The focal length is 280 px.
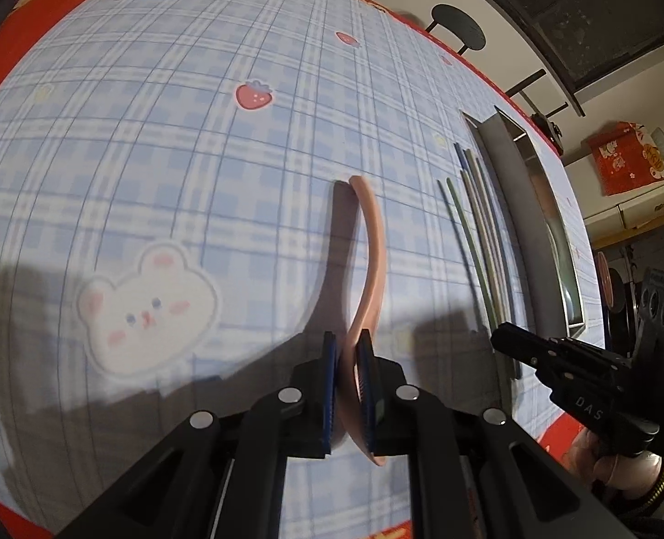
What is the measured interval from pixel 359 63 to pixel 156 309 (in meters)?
0.257

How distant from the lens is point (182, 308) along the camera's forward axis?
10.7cm

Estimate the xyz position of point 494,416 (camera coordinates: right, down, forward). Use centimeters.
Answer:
(4.5, 4.2, 6.2)

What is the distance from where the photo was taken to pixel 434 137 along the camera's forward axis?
229 mm

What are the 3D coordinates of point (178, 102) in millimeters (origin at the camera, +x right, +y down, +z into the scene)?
(-91, -97, 126)

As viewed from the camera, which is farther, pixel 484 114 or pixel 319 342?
pixel 484 114

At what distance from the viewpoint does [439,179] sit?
21.2 centimetres

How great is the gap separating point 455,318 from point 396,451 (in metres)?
0.134

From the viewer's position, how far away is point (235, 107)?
142 mm

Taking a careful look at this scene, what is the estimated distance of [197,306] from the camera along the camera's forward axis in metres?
0.110

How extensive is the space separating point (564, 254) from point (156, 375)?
1.338 ft

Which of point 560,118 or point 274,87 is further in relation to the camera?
point 560,118

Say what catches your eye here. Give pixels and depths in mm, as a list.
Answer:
- blue checked cloth (160, 138): 117 mm
- pink spoon (371, 243): 137 mm

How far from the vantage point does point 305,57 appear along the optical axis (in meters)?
0.182

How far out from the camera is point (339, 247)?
0.150m

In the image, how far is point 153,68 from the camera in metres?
0.121

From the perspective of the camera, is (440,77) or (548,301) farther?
(440,77)

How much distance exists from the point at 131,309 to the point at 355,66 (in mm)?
253
